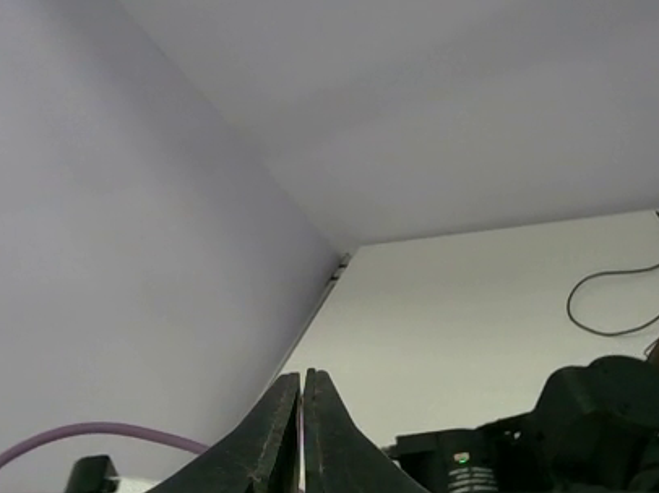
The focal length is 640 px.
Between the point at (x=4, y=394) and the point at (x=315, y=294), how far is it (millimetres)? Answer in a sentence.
Taking depth into account, the point at (x=315, y=294) and the point at (x=4, y=394) are 526 millimetres apart.
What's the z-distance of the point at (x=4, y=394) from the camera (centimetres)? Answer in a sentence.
From the lens, the point at (x=4, y=394) is about 79.3 centimetres away.
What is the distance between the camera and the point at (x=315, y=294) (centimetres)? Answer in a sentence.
The point at (x=315, y=294) has a depth from the camera of 113.3 centimetres.
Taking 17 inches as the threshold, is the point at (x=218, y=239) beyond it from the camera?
yep
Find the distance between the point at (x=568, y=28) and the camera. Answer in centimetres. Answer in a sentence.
In this image, the depth of the point at (x=568, y=28) is roughly 64.8 centimetres.
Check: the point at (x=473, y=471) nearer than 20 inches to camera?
yep
